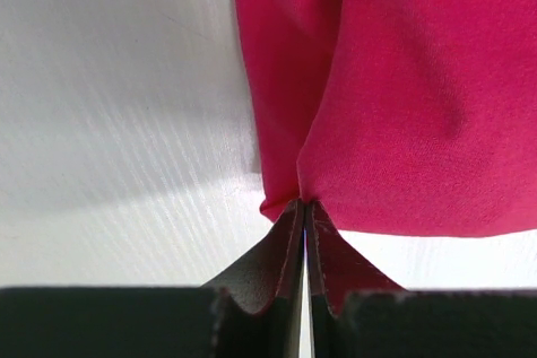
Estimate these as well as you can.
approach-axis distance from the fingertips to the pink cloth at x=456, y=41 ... 0.9 centimetres
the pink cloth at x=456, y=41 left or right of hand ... right
